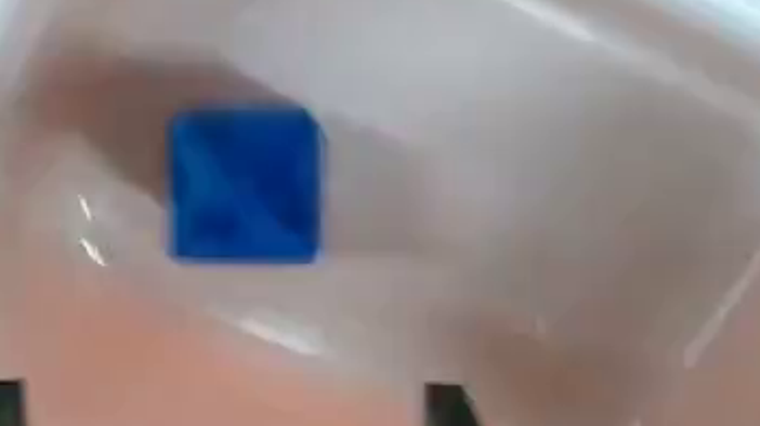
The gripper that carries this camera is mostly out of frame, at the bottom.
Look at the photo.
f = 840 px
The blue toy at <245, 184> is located 156 millimeters from the end effector's fingertips.
